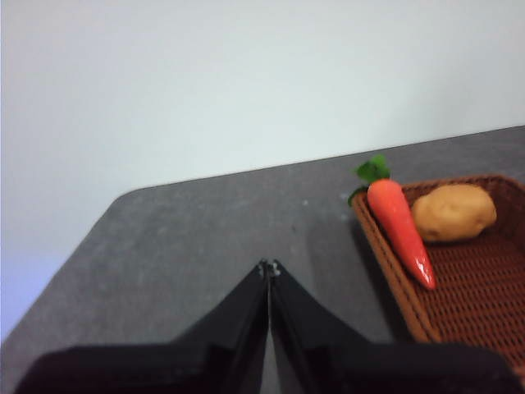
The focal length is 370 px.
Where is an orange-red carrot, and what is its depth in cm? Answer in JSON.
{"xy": [399, 230], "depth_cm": 39.1}
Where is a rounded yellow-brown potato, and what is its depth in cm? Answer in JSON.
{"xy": [454, 211], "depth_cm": 39.5}
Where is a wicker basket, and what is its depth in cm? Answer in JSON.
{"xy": [459, 304], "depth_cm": 34.1}
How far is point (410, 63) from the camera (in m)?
0.692
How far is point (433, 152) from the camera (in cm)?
70.6
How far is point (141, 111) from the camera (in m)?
0.694
